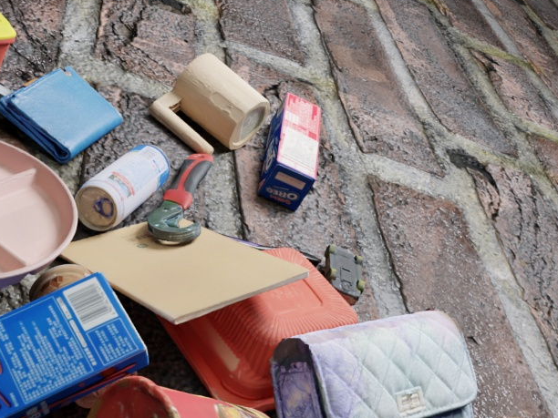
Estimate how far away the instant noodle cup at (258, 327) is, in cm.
79.2
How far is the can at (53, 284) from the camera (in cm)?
69.7
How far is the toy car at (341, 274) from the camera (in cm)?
93.4
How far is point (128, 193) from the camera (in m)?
0.857
